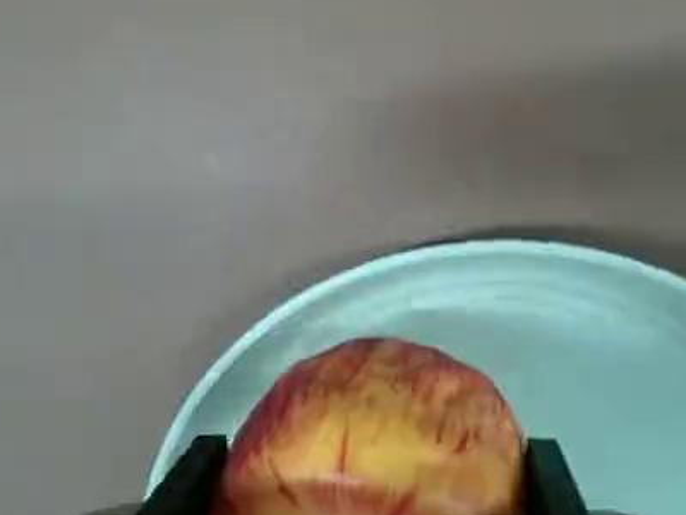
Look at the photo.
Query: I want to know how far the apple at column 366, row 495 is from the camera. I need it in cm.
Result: roughly 11.5 cm
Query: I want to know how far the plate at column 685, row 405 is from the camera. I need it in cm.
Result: roughly 16.7 cm
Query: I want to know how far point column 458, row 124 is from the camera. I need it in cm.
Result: roughly 17.6 cm
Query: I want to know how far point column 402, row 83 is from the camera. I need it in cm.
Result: roughly 17.8 cm
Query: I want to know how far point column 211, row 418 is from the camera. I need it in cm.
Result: roughly 18.4 cm
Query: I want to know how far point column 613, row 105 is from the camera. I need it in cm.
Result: roughly 16.7 cm
